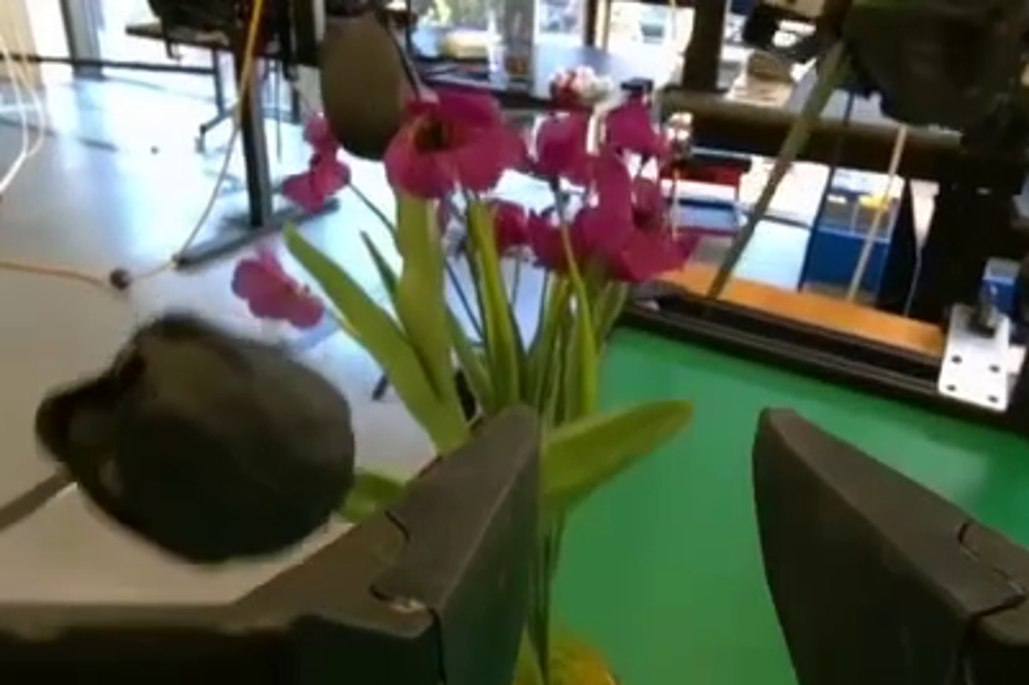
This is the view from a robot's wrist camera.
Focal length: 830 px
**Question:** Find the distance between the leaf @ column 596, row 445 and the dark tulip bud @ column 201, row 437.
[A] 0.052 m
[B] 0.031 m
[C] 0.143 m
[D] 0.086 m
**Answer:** [D] 0.086 m

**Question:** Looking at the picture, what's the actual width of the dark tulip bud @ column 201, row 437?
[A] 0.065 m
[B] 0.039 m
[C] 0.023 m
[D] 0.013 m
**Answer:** [B] 0.039 m

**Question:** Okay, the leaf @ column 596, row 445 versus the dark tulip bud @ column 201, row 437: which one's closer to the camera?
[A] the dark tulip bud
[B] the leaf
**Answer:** [A] the dark tulip bud

